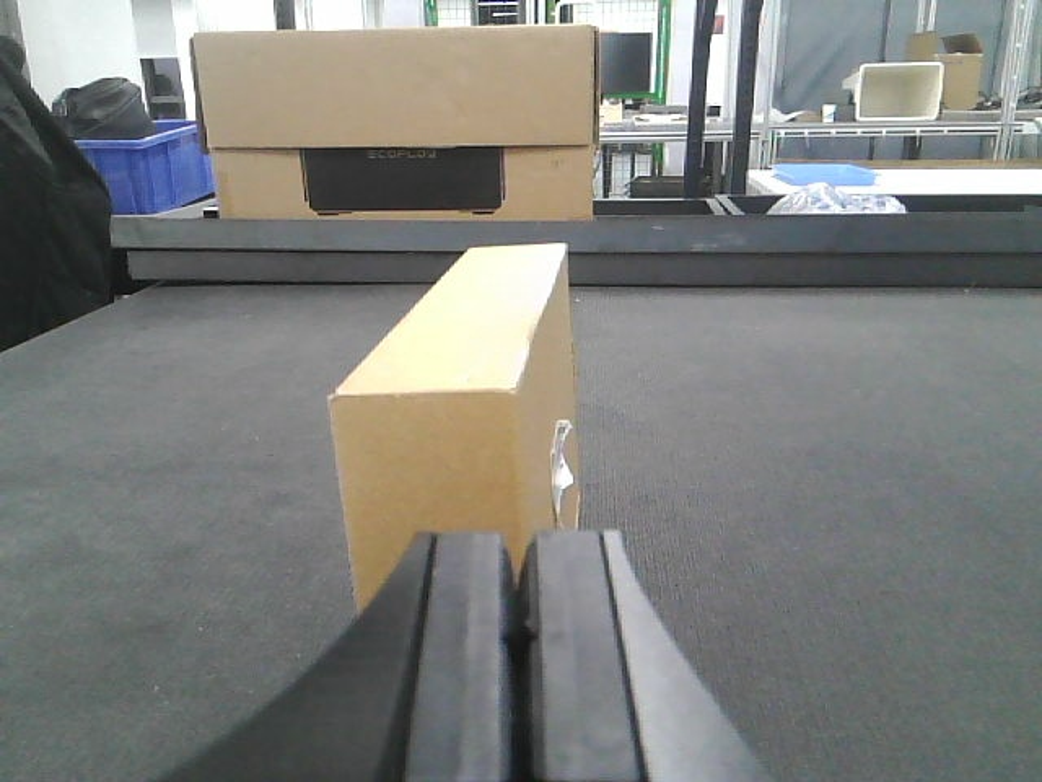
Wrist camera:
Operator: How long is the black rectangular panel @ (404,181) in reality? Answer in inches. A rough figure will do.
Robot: ~9 inches
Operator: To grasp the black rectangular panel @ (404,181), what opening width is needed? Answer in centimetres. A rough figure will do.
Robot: ~7 centimetres
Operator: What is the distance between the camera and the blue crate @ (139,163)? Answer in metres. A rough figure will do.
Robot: ~1.59 metres
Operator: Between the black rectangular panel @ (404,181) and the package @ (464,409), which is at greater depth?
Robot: the black rectangular panel
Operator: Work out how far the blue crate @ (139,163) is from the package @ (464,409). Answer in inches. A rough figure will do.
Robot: ~63 inches
